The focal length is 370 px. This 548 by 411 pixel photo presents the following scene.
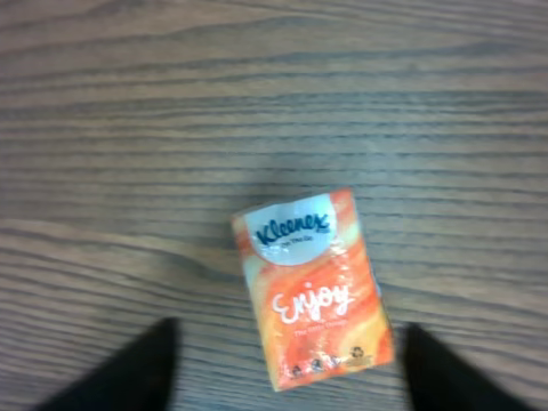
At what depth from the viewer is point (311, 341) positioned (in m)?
0.14

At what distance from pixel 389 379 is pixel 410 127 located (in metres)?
0.12

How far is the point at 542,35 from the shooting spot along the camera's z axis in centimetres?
17.9

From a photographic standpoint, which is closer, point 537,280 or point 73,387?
point 73,387

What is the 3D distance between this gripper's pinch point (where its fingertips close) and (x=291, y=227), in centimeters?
5.9

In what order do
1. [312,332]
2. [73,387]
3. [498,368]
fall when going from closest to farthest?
[73,387]
[312,332]
[498,368]

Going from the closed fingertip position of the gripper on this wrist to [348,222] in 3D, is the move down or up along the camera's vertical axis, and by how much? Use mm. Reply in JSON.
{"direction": "up", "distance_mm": 28}

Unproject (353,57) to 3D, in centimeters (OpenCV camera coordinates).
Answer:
(4.0, -7.4, 18.2)

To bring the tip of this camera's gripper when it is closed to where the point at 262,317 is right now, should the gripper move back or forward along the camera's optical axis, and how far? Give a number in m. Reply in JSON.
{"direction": "forward", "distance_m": 0.054}

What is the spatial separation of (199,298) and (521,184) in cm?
16.6

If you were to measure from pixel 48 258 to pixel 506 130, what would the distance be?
0.23 m

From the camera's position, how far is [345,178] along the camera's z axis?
0.18 metres

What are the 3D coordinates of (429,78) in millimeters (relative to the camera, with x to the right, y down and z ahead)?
(78, -63, 180)

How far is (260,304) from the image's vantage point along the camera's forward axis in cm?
14.9

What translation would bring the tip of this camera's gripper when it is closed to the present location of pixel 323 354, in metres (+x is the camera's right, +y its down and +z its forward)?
(0.015, 0.023, 0.046)

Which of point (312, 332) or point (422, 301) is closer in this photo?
point (312, 332)

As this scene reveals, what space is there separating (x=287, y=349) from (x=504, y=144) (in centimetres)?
14.2

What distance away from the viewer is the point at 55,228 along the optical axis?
0.18 m

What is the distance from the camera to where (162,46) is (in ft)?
0.61

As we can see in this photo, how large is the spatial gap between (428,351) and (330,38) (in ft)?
0.52

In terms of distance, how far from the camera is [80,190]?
0.18 meters

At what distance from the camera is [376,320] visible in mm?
142

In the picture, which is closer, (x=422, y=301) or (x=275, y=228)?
(x=275, y=228)

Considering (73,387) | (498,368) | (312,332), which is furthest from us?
(498,368)

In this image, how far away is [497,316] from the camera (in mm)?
171

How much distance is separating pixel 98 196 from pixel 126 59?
7.0 cm

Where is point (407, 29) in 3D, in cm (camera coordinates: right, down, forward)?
(6.7, -8.9, 18.2)
